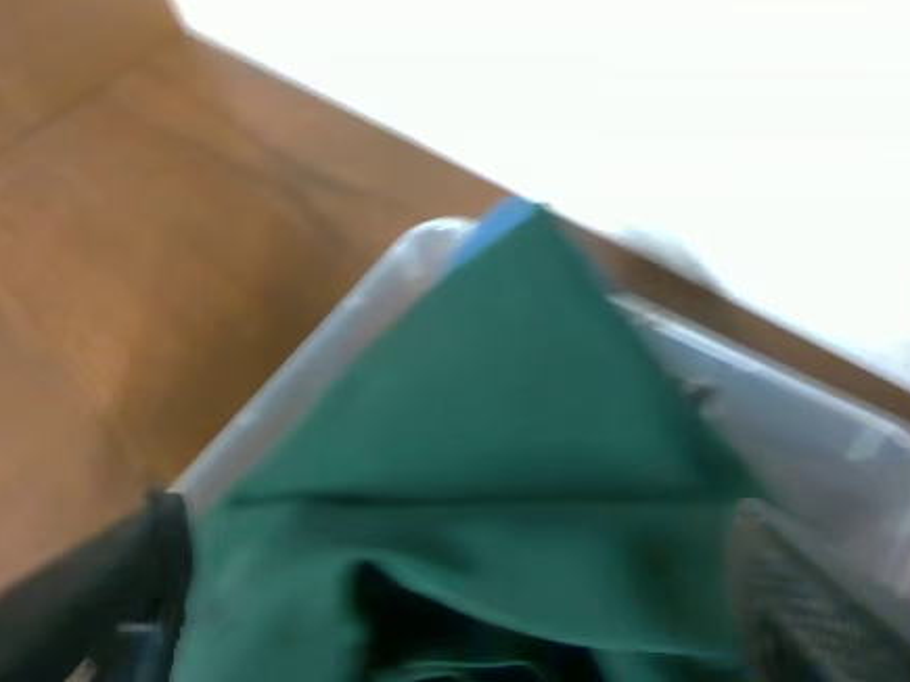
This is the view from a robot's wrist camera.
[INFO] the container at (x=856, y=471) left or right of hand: right
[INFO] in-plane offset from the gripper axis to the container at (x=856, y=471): right: 17 cm and down: 11 cm
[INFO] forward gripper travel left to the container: 16 cm
